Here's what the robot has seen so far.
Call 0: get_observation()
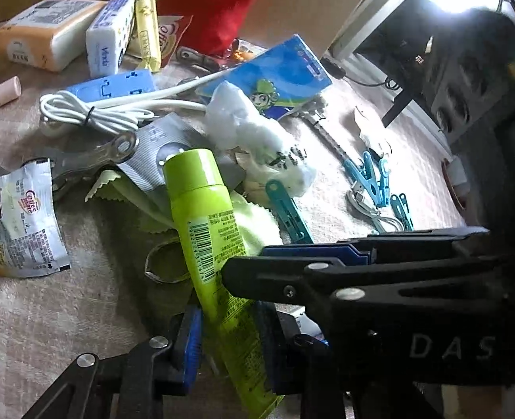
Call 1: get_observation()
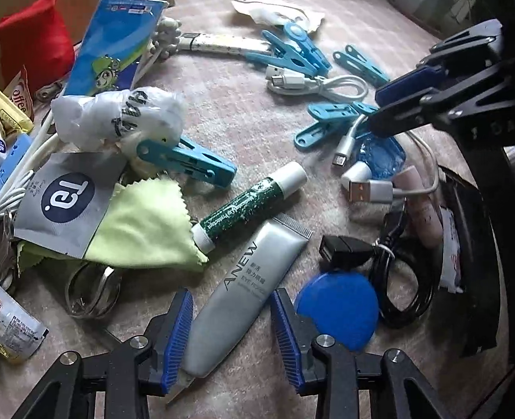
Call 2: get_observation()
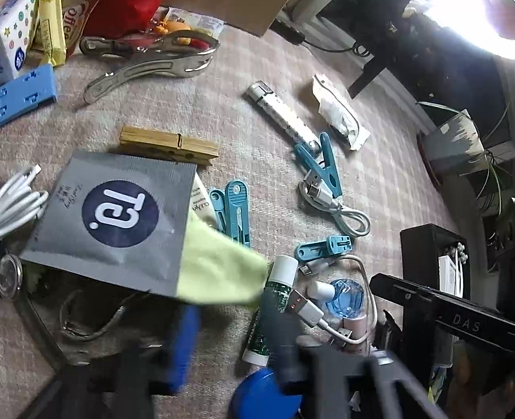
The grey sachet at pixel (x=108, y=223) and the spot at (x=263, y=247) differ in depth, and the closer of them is the grey sachet at pixel (x=108, y=223).
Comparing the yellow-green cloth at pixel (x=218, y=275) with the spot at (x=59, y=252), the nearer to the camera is the spot at (x=59, y=252).
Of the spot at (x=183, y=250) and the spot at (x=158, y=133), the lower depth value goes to the spot at (x=183, y=250).
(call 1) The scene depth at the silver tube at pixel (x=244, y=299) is 10.4 cm.
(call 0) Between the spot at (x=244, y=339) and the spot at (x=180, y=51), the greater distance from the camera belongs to the spot at (x=180, y=51).
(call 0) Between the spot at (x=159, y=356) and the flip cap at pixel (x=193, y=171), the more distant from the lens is the flip cap at pixel (x=193, y=171).
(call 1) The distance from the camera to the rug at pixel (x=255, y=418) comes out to 9.3 cm.
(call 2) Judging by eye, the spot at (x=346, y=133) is 22.7 cm from the camera.
